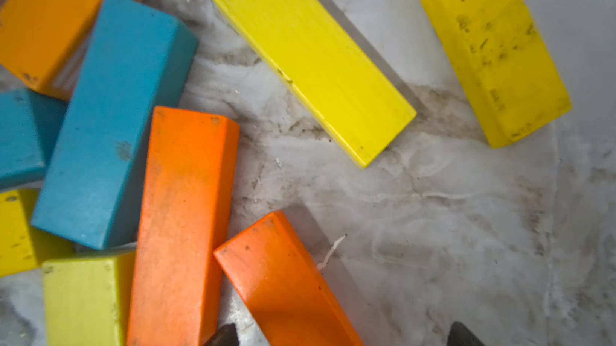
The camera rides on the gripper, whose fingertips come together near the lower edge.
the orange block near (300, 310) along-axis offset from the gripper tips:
0.2 inches
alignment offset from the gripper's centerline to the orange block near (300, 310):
0.7 inches to the left, 0.3 inches up
